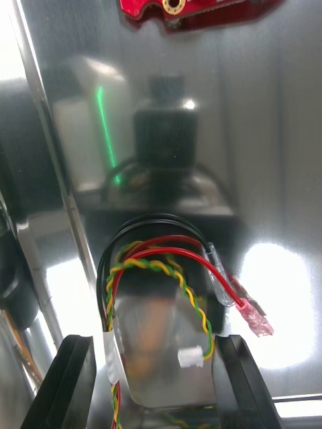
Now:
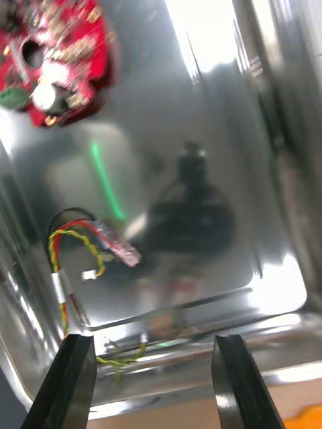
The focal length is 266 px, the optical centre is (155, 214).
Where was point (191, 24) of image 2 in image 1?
out of view
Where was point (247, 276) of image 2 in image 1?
out of view
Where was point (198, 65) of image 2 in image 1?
out of view
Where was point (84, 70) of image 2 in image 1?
out of view
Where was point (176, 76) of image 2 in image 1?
out of view
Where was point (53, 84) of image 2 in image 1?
out of view
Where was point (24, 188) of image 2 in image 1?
[66, 160]
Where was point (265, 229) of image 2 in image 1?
out of view
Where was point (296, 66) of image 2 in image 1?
out of view
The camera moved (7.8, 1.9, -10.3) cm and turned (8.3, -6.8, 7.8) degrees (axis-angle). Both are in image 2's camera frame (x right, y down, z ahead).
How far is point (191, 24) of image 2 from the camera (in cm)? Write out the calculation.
Same point in image 1: out of view, so can't triangulate
Estimated depth ≈ 16.4 cm
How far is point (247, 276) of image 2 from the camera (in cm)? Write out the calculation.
Same point in image 1: out of view, so can't triangulate
Estimated depth ≈ 19.1 cm
